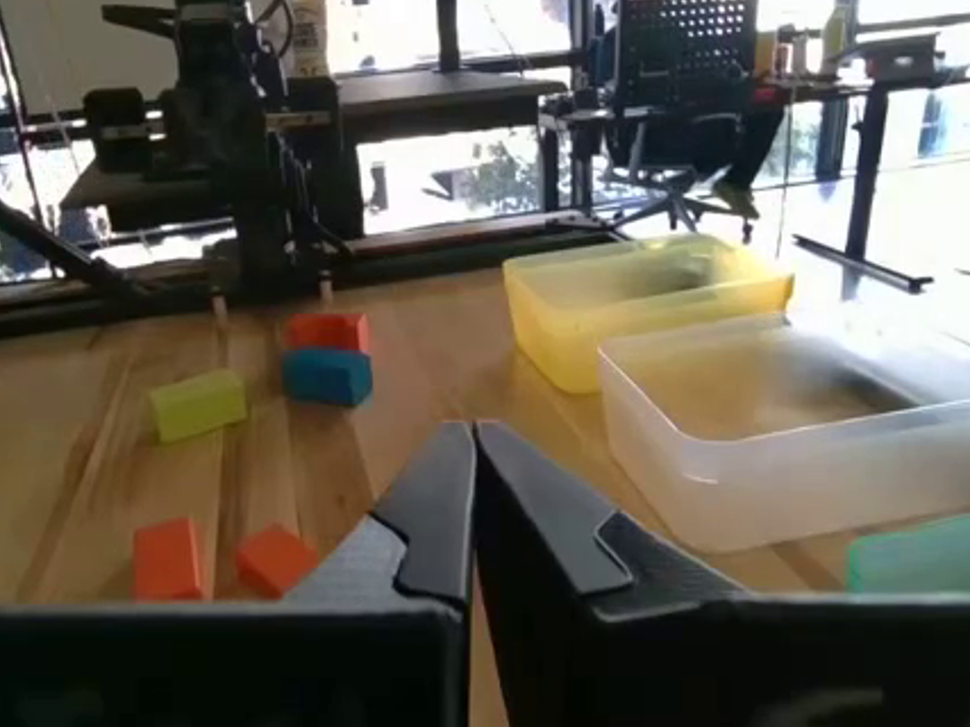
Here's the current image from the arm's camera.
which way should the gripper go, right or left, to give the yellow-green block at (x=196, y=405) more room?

Right.

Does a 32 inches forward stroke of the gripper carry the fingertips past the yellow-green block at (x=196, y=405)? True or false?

True.

